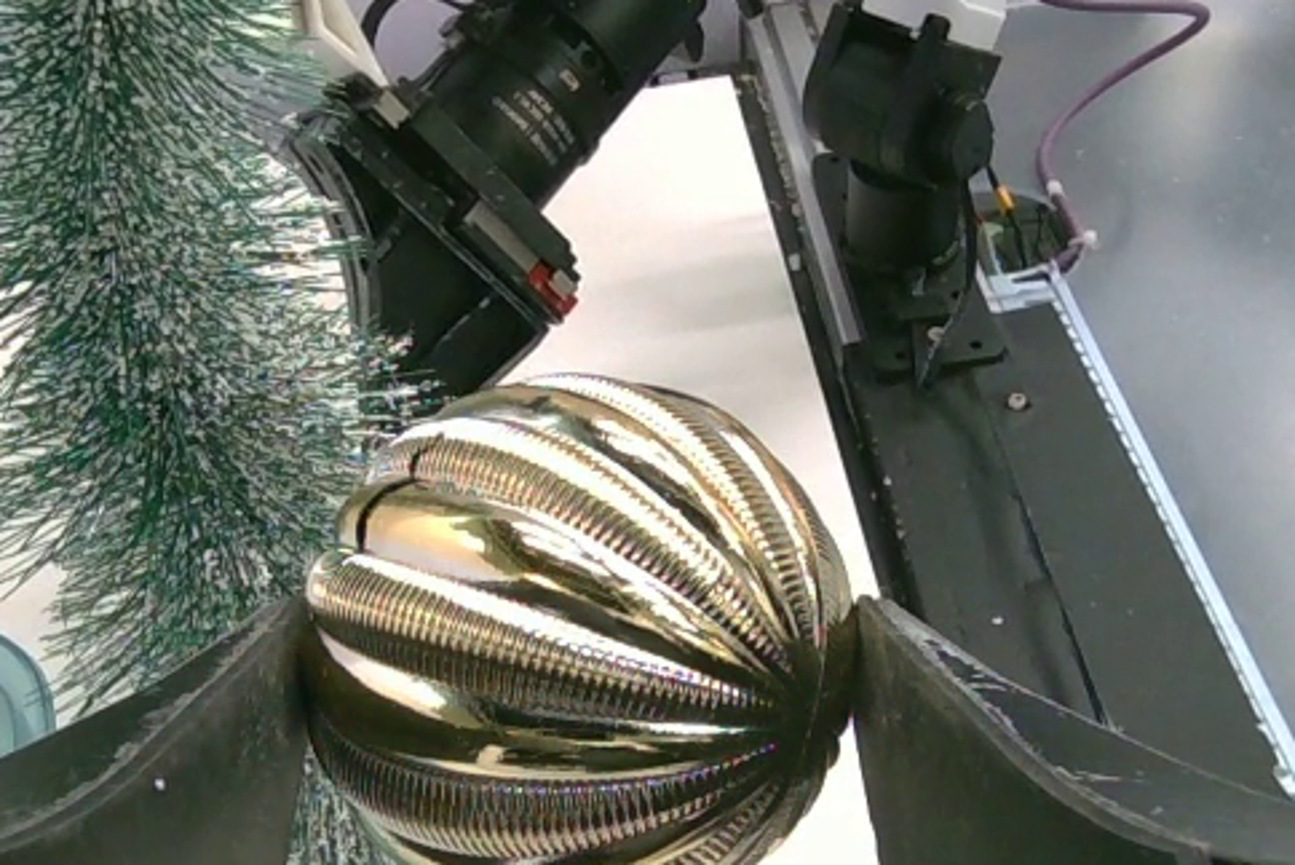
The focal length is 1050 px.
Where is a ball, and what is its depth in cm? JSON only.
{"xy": [581, 601], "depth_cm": 12.2}
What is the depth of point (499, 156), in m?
0.348
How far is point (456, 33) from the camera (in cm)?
35.9
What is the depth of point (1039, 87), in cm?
70.3
